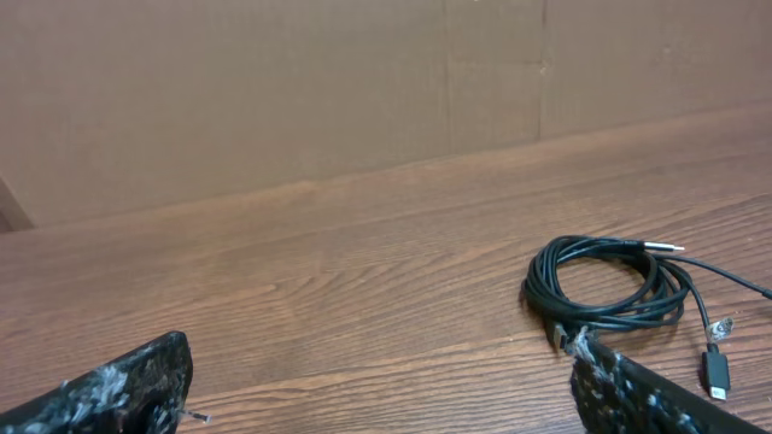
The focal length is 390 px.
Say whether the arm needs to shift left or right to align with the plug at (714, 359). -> Right
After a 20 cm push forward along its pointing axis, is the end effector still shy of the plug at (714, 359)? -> No
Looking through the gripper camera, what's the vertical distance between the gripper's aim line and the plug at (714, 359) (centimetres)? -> Down 12.1 cm
